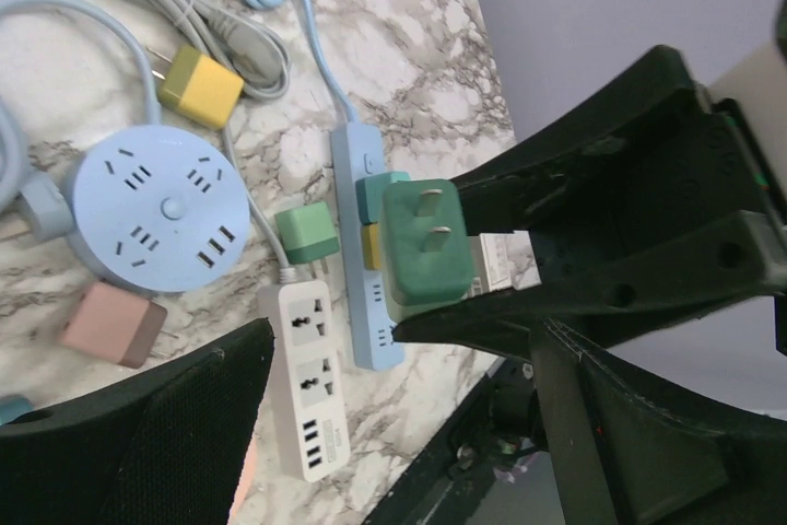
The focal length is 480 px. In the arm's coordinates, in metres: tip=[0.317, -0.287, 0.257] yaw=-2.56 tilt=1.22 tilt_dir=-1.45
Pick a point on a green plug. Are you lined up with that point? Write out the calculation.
Green plug: at (427, 268)
Spot straight below the gripper: (134, 327)
Offset right in the image ≈ 0.010 m
Offset up in the image ≈ 0.019 m
Image right, in the arm's axes = (cos(yaw), sin(yaw)) = (cos(-2.56), sin(-2.56)) = (-0.836, -0.549)
Image up, in the arm's axes = (-sin(yaw), cos(yaw)) = (0.549, -0.836)
Move = offset right × image right + offset up × image up = 0.010 × (-0.836, -0.549) + 0.019 × (0.549, -0.836) = (0.002, -0.021) m
New position = tip + move = (0.317, -0.287) + (0.002, -0.021) = (0.319, -0.308) m
Distance to move = √(0.002² + (-0.021)²) = 0.021 m
Lined up (within 0.02 m)? 0.021 ≥ 0.02, so no
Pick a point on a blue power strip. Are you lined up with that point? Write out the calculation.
Blue power strip: at (356, 148)
Spot straight below the gripper: (134, 327)
Offset right in the image ≈ 0.172 m
Offset up in the image ≈ 0.163 m
Image right, in the arm's axes = (cos(yaw), sin(yaw)) = (cos(-2.56), sin(-2.56)) = (-0.836, -0.549)
Image up, in the arm's axes = (-sin(yaw), cos(yaw)) = (0.549, -0.836)
Move = offset right × image right + offset up × image up = 0.172 × (-0.836, -0.549) + 0.163 × (0.549, -0.836) = (-0.054, -0.231) m
New position = tip + move = (0.317, -0.287) + (-0.054, -0.231) = (0.263, -0.518) m
Distance to move = √((-0.054)² + (-0.231)²) = 0.237 m
Lined up (within 0.02 m)? 0.237 ≥ 0.02, so no
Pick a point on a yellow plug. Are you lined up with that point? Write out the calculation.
Yellow plug: at (199, 90)
Spot straight below the gripper: (134, 327)
Offset right in the image ≈ 0.026 m
Offset up in the image ≈ 0.160 m
Image right, in the arm's axes = (cos(yaw), sin(yaw)) = (cos(-2.56), sin(-2.56)) = (-0.836, -0.549)
Image up, in the arm's axes = (-sin(yaw), cos(yaw)) = (0.549, -0.836)
Move = offset right × image right + offset up × image up = 0.026 × (-0.836, -0.549) + 0.160 × (0.549, -0.836) = (0.066, -0.148) m
New position = tip + move = (0.317, -0.287) + (0.066, -0.148) = (0.383, -0.435) m
Distance to move = √(0.066² + (-0.148)²) = 0.162 m
Lined up (within 0.02 m)? 0.162 ≥ 0.02, so no
